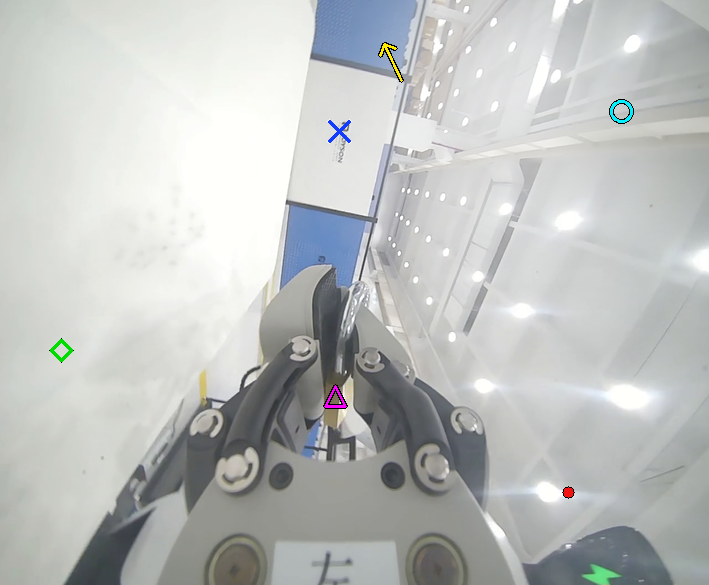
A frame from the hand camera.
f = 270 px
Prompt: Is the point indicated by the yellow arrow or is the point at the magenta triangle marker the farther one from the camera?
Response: the point indicated by the yellow arrow

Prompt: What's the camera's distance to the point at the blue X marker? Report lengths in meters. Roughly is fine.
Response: 2.6 meters

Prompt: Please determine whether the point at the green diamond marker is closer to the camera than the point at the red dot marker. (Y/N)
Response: Y

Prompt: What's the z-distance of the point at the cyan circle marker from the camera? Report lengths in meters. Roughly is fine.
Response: 3.6 meters

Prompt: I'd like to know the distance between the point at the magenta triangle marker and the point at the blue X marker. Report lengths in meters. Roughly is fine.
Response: 3.0 meters

